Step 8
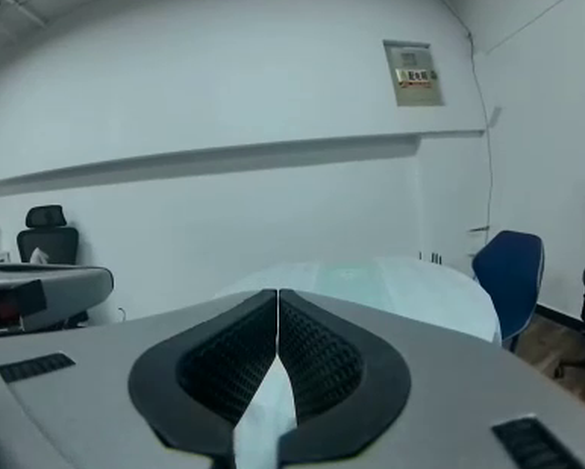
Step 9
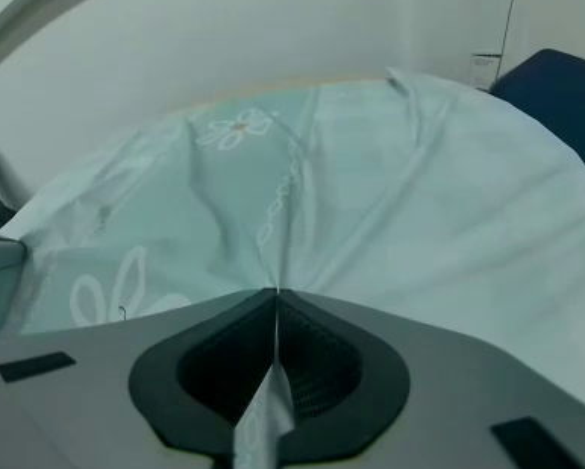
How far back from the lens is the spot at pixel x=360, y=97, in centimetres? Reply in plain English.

Roughly 32.0 cm.

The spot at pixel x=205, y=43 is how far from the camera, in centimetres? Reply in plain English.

The depth is 69.9 cm.

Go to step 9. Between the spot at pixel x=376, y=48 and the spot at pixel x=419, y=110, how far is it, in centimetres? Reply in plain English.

Straight line: 89.6 cm.

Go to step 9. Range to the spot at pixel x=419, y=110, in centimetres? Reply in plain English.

28.0 cm or so.

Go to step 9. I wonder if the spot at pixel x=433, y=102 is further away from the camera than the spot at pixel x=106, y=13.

no

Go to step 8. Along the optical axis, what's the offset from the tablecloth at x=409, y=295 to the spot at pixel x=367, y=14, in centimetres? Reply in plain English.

Estimated 39.4 cm.

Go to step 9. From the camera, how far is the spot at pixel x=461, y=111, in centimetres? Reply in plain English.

About 26.0 cm from the camera.

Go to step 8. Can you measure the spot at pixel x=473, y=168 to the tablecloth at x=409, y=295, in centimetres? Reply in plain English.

Around 141.5 cm.

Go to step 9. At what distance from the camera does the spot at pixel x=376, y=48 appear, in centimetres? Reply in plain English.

Around 81.4 cm.

